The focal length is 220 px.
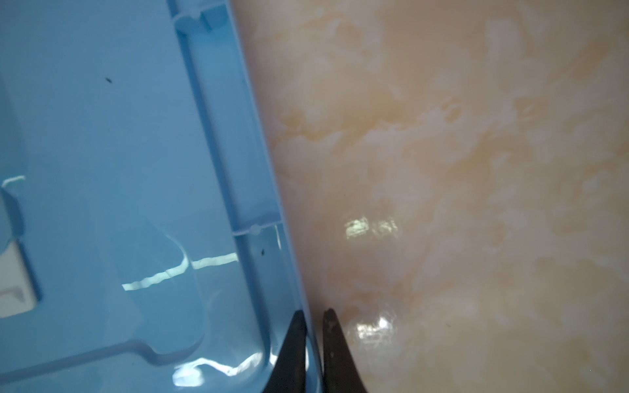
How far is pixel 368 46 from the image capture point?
0.285 feet

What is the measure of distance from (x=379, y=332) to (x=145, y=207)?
4.39 inches

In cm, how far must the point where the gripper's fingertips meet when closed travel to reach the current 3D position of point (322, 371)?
1.7

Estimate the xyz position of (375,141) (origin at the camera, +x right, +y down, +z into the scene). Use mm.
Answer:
(26, -22, 91)

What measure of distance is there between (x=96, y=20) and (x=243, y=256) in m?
0.100

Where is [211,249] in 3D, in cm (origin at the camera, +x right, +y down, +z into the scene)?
(-4.1, 2.0, 9.0)

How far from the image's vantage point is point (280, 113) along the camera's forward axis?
0.294 feet

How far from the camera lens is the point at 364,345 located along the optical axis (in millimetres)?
100

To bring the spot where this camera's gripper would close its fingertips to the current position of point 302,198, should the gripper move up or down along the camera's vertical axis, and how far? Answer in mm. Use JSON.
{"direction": "up", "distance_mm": 50}

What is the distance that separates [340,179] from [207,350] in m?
0.090

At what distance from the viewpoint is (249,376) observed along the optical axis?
0.097 meters

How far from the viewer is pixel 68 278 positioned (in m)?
0.093

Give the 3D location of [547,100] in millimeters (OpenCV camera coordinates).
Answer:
(94, -36, 88)

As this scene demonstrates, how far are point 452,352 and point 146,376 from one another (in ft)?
0.451

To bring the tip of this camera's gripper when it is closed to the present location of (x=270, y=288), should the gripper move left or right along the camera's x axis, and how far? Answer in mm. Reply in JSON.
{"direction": "left", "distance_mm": 17}

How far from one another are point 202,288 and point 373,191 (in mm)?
81

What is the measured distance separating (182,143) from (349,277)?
8.5 cm

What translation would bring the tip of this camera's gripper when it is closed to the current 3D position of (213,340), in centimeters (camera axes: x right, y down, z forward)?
(-4.2, 0.7, 0.1)

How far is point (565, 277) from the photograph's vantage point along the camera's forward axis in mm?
95

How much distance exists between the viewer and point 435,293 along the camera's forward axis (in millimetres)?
97

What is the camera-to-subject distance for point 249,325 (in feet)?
0.307

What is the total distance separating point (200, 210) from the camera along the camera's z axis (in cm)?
8.8
